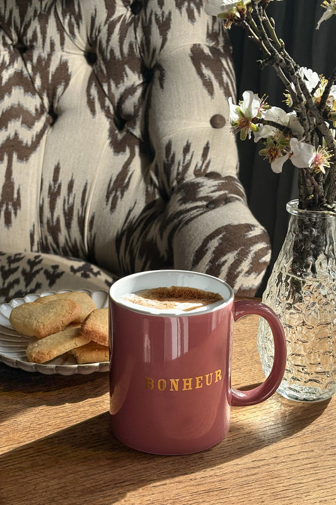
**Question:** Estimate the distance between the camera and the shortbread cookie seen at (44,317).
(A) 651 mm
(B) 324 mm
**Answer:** (A) 651 mm

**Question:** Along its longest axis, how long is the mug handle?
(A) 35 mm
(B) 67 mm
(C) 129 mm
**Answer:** (B) 67 mm

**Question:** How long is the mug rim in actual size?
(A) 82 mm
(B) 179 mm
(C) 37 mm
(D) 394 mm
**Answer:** (A) 82 mm

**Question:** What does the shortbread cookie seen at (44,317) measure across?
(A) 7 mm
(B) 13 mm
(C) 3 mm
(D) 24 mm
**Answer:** (D) 24 mm

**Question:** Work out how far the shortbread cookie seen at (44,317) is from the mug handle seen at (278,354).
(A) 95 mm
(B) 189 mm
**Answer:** (B) 189 mm

